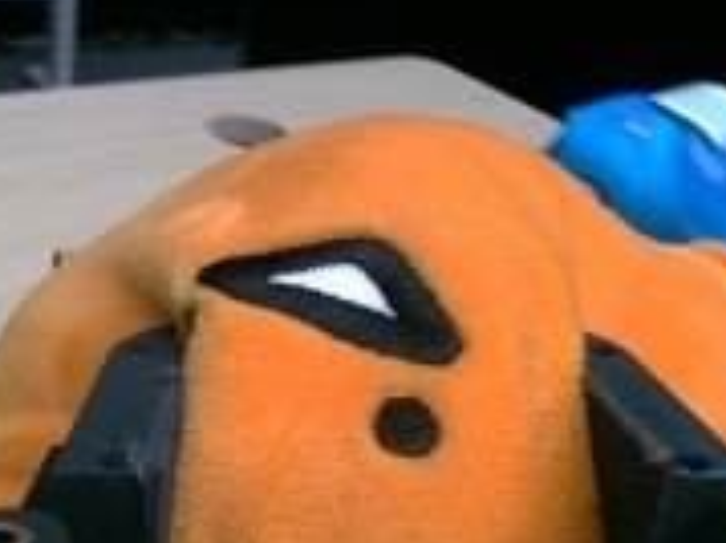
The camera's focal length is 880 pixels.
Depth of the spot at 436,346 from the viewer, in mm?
Somewhere near 87 millimetres.
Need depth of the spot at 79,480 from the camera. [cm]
Maybe 6.5 centimetres.
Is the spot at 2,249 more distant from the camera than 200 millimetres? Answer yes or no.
yes
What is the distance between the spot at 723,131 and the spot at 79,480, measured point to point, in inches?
roughly 17.2 inches
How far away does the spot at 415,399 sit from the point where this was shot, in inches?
About 3.3 inches from the camera.
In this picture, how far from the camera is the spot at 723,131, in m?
The camera is 0.448 metres from the spot at 723,131.
